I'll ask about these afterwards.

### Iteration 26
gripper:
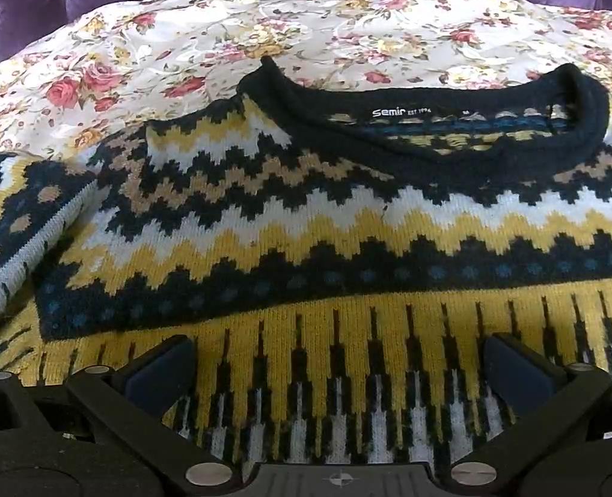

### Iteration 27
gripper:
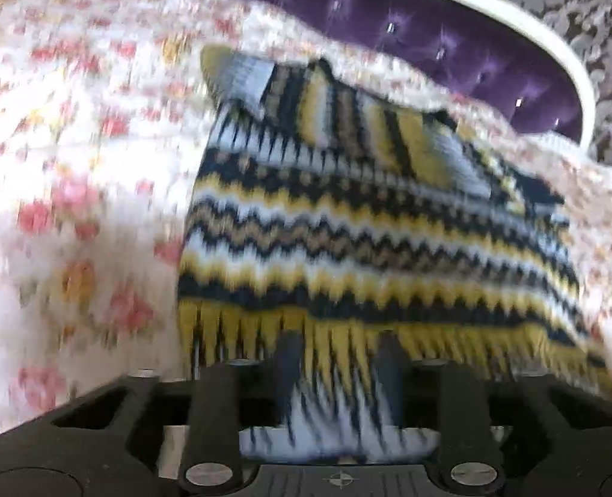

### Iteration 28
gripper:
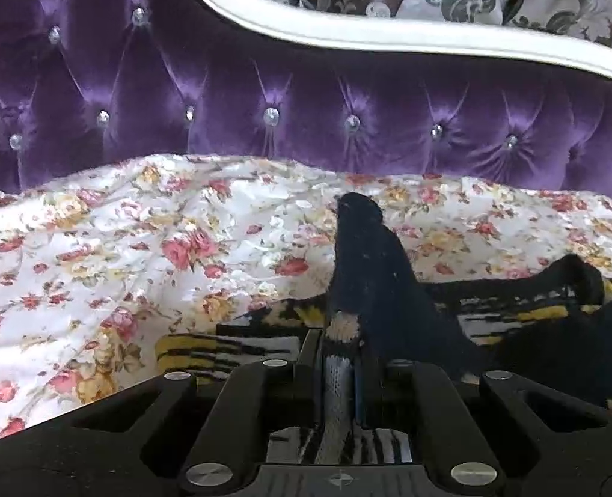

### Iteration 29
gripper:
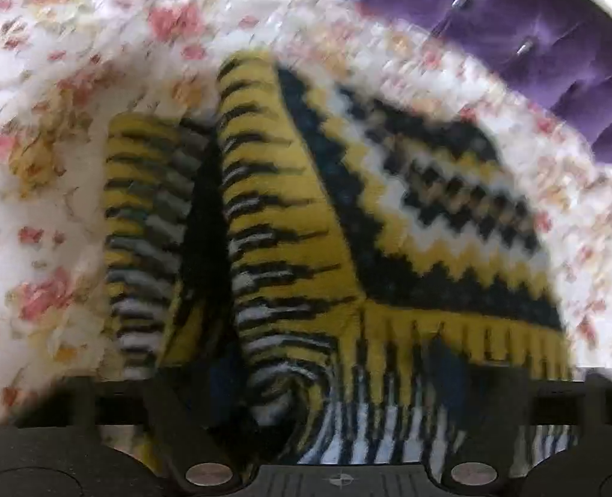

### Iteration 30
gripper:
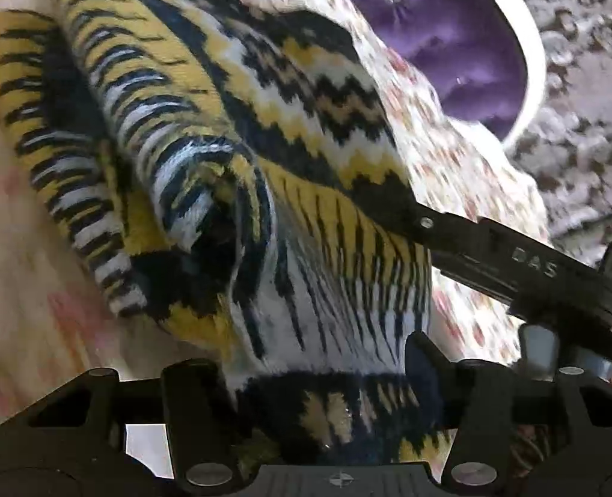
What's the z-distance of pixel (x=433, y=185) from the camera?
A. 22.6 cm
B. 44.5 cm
B
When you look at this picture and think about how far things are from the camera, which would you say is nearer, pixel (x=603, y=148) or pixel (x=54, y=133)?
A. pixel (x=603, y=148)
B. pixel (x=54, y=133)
B
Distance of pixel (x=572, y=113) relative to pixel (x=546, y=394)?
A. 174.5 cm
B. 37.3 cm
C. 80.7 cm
C
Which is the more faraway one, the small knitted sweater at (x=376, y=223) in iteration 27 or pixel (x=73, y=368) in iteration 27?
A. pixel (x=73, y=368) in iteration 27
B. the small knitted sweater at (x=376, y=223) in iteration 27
B
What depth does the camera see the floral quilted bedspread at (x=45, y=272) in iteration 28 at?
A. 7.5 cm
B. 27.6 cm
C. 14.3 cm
B
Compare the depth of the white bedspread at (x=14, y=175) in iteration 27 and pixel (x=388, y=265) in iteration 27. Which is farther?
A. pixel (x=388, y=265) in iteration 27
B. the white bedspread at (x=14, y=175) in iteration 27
A
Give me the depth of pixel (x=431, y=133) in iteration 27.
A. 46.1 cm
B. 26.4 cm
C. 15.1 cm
A
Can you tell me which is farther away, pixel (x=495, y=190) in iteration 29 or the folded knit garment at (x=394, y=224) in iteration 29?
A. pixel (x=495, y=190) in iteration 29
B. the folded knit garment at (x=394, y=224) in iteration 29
A
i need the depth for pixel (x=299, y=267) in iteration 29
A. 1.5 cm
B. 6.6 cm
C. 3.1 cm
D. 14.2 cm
D
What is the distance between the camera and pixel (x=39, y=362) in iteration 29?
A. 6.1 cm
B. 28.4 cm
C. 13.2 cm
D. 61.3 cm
C
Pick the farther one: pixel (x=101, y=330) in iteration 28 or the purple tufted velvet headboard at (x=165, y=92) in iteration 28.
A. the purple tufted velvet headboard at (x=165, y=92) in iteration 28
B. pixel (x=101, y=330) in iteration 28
A
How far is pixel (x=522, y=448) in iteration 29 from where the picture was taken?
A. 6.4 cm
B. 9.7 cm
A
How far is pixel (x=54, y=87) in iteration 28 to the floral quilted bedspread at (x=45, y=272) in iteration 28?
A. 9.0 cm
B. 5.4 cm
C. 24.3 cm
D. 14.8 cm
C
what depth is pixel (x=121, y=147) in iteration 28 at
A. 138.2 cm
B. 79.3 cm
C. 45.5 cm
C
